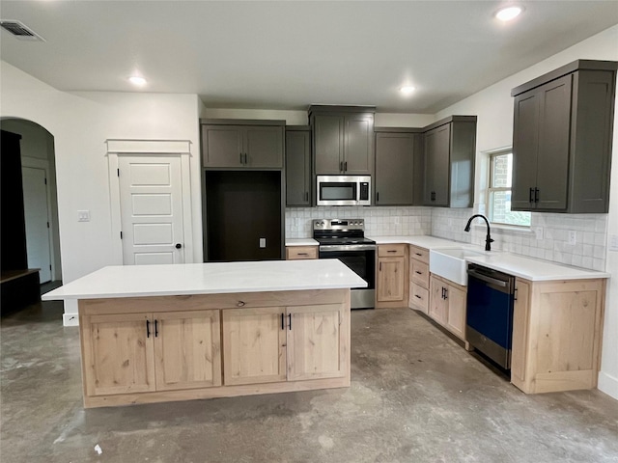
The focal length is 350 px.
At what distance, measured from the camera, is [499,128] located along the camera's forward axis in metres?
3.67

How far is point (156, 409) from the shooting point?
238cm

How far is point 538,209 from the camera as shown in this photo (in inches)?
108

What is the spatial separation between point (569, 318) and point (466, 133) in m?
2.35

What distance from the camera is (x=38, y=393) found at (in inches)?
103

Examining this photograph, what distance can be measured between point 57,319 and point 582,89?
564cm

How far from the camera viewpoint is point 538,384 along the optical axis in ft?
8.36

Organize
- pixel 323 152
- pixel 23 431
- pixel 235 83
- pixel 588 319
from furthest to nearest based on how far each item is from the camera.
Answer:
pixel 323 152 → pixel 235 83 → pixel 588 319 → pixel 23 431

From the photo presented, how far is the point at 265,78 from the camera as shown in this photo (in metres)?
3.53

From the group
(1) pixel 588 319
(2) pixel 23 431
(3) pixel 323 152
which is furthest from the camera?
(3) pixel 323 152

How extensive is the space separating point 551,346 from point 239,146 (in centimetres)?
363

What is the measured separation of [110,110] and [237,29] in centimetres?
223

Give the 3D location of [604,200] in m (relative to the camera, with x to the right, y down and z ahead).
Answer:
(2.12, -0.23, 2.50)

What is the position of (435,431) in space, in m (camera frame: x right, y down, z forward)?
(0.78, 1.23, 2.14)

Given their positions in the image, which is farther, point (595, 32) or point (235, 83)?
point (235, 83)

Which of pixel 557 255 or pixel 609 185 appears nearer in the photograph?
pixel 609 185

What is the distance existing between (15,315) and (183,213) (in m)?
2.55

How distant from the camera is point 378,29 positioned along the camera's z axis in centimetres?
252

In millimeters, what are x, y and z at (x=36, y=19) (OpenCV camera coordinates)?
(-1874, -1456, 2391)

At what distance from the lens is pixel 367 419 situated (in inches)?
89.4

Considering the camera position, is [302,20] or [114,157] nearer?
[302,20]

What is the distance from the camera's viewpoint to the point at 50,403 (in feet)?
8.09

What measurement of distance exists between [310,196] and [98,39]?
2736mm
